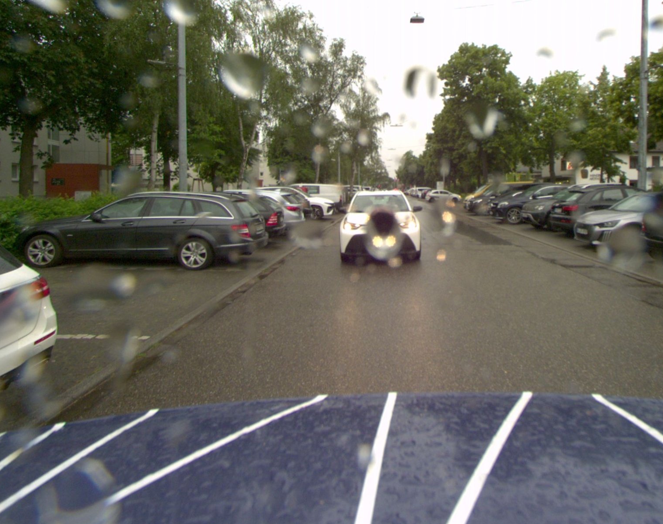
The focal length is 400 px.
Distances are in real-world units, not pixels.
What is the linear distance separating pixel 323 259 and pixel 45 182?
3197 cm

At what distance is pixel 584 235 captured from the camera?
9281 mm

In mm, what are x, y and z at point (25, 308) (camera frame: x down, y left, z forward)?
(289, 2145, 3358)

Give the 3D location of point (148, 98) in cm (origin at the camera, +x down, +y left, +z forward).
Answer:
(-696, 760, 1739)

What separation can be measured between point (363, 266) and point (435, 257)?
1.87m

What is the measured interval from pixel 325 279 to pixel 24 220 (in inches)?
262

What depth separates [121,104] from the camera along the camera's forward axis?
71.2 ft

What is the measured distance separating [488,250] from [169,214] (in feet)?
24.7

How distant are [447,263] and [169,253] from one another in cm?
554

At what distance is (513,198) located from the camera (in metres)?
16.5

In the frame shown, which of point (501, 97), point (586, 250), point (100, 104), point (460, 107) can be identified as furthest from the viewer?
point (460, 107)

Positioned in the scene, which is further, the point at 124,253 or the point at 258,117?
the point at 258,117

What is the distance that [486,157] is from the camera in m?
30.3

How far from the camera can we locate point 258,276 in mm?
8252

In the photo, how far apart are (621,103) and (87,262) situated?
21990 millimetres

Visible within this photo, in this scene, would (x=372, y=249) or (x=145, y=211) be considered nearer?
(x=372, y=249)

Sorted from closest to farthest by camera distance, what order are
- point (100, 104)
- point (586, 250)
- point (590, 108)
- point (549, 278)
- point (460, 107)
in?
point (549, 278) → point (586, 250) → point (100, 104) → point (590, 108) → point (460, 107)

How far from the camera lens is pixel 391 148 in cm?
6629

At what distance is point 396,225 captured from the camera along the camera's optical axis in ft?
27.2

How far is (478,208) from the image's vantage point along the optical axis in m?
21.8

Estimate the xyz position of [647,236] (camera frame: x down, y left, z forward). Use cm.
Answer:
(-45, -652, 734)

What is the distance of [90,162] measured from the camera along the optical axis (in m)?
35.7

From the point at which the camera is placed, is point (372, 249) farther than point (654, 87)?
No
